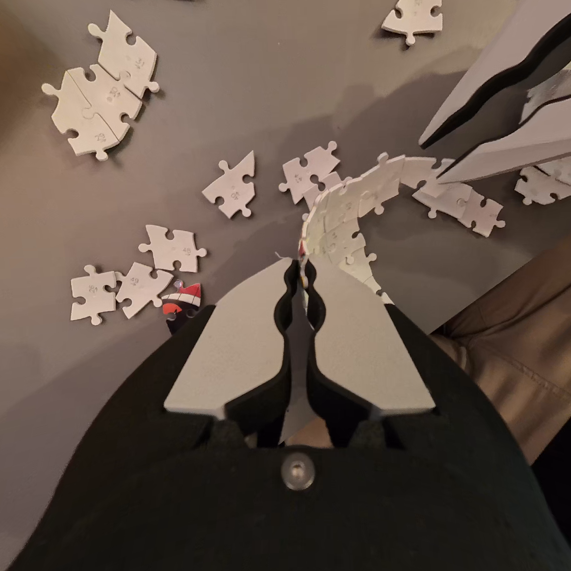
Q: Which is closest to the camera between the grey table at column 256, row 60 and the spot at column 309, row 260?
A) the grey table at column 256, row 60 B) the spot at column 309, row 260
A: B)
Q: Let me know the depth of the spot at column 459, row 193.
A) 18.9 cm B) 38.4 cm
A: A)
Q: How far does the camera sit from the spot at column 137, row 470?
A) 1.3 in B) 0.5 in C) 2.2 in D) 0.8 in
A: C)
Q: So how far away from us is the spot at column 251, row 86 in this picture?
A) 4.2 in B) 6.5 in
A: B)
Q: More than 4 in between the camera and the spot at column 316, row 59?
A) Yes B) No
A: A)
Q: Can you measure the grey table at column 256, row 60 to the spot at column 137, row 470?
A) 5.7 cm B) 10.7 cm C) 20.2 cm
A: C)
